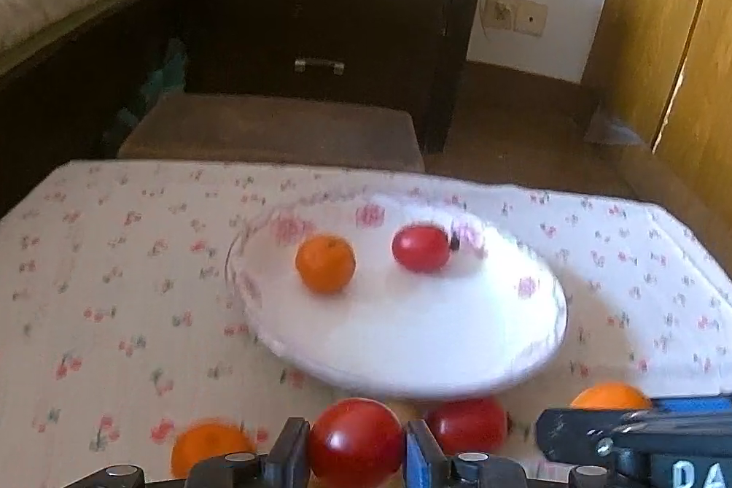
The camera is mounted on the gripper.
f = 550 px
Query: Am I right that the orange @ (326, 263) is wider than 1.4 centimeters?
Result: Yes
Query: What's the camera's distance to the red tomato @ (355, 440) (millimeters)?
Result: 139 millimeters
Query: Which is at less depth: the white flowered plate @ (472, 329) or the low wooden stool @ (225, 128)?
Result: The white flowered plate
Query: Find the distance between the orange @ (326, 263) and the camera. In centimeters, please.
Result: 29.8 centimeters
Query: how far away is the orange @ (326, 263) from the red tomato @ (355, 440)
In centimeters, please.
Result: 17.0 centimeters
